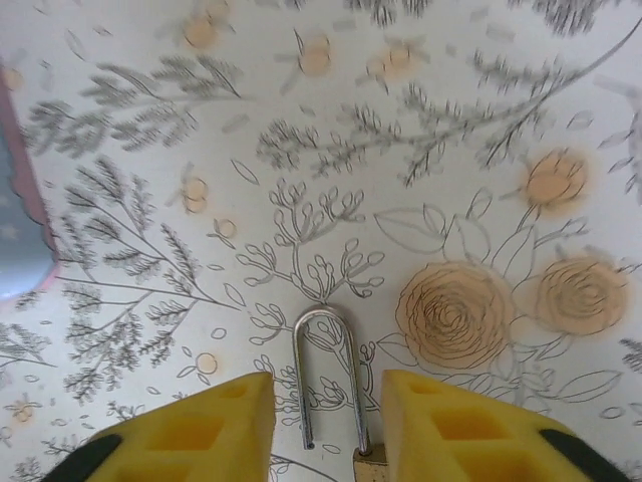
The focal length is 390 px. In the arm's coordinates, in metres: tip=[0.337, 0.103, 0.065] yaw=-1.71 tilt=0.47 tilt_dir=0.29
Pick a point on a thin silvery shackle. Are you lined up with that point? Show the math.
Thin silvery shackle: pixel (323, 309)
Where the gripper would land: (356, 335)
Offset right in the picture ~ -0.012 m
Offset up in the picture ~ 0.010 m
Picture right, in the arm's axes = (cos(yaw), sin(yaw)) = (cos(-1.71), sin(-1.71)) = (-0.139, -0.990)
Picture up, in the arm's axes = (-sin(yaw), cos(yaw)) = (0.990, -0.139)
Move = offset right * picture right + offset up * picture up = -0.012 * (-0.139, -0.990) + 0.010 * (0.990, -0.139) = (0.012, 0.010) m
New position = tip + move = (0.337, 0.103) + (0.012, 0.010) = (0.349, 0.113) m
Distance to move = sqrt(0.012**2 + 0.010**2) = 0.016 m
Lined up (within 0.02 m)? 0.016 < 0.02, so yes
